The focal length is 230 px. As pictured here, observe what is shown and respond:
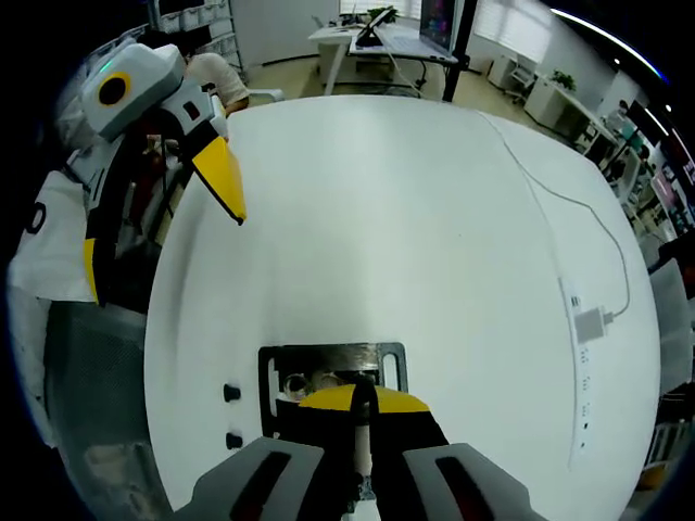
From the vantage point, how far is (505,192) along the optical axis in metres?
0.29

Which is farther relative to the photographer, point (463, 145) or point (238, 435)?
point (463, 145)

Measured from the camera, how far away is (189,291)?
0.22 meters

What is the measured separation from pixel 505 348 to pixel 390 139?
34.1 cm

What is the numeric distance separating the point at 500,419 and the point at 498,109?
11.207 ft

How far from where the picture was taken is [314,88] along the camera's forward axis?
1799 millimetres

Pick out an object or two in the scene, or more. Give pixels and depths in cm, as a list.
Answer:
- vise [326,360]: 16.0 cm

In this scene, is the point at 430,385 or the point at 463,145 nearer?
the point at 430,385

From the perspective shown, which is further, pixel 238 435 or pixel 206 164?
pixel 238 435

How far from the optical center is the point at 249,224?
25.4 cm

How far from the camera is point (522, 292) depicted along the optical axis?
0.23 metres

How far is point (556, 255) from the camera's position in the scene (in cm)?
25.7

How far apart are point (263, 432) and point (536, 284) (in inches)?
14.07

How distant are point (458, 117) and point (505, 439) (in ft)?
1.85

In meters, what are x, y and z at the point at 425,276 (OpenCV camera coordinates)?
(0.069, -0.001, 0.236)

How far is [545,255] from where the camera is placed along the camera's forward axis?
0.26m

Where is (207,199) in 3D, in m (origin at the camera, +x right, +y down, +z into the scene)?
(-0.221, -0.114, 0.270)

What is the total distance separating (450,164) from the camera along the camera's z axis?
30.6 centimetres
